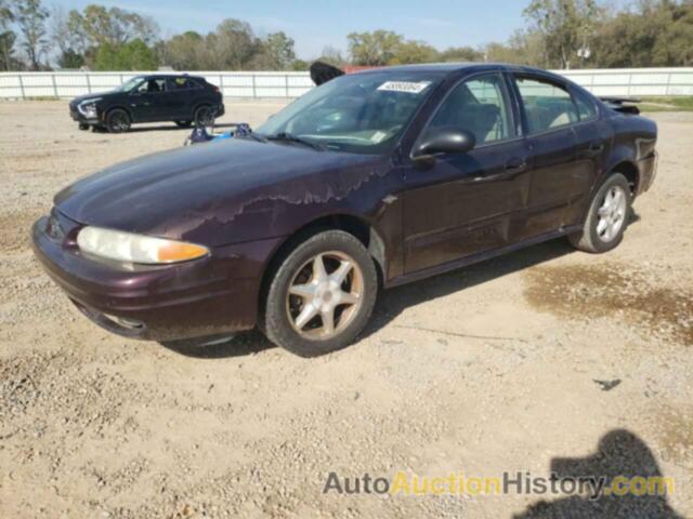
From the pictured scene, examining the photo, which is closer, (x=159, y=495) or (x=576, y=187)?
(x=159, y=495)

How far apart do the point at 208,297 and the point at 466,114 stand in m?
2.11

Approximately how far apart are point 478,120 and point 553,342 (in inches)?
60.4

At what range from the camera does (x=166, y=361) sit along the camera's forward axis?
3.28m

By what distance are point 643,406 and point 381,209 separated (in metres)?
1.70

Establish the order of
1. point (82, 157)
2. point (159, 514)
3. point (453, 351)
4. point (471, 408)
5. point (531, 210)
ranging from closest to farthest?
point (159, 514)
point (471, 408)
point (453, 351)
point (531, 210)
point (82, 157)

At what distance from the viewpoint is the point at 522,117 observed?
4094 mm

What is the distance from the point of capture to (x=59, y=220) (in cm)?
317

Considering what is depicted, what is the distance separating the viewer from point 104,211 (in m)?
2.94

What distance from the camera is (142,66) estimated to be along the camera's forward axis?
172ft

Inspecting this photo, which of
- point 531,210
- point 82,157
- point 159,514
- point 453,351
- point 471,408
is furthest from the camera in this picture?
point 82,157

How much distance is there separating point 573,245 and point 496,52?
65.1 m

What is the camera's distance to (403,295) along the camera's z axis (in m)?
4.21

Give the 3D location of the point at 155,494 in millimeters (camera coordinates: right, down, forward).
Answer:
(-759, 936, 2293)

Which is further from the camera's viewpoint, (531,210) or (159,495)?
(531,210)

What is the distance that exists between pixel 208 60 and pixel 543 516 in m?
72.6

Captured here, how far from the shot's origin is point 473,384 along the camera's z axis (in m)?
3.07

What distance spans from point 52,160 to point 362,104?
26.6ft

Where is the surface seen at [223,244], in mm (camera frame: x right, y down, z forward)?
(-596, -71, 2799)

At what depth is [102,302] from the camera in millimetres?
2738

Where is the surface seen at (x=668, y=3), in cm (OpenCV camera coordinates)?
(3077, -2446, 5512)

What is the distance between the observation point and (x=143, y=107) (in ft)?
51.4
